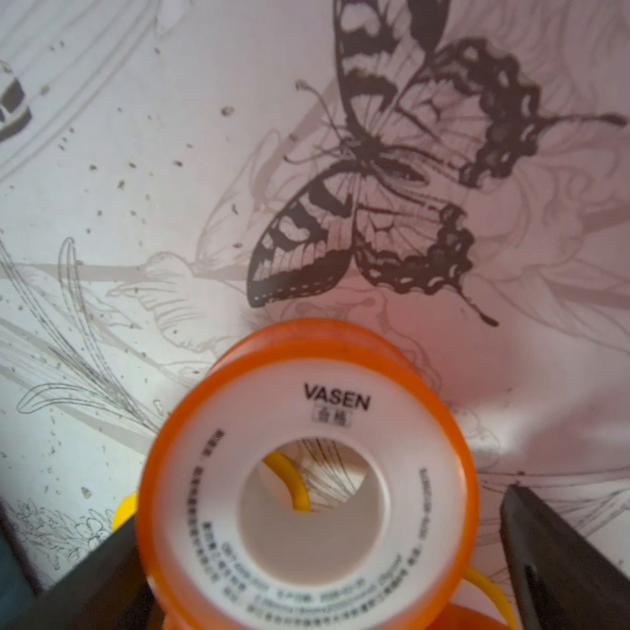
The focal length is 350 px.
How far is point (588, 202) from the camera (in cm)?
7.5
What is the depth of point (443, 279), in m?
0.088
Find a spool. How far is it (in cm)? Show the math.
Location: (246, 563)
Opposite edges: (142, 475), (474, 472)
Span in the image = √((474 - 142)² + (475 - 472)²) = 332 px
Real span ≈ 7.0 cm
Depth = focal length · real span / span in the image = 350 · 7.0 / 332 = 7.4 cm
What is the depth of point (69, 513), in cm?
16.3
